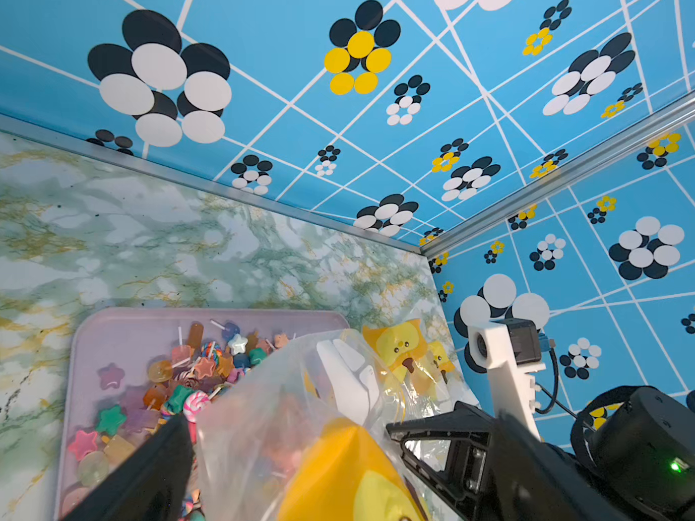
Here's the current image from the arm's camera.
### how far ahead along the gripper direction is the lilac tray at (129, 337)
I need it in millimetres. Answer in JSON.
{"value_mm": 218}

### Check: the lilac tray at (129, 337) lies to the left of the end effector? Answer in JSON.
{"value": true}

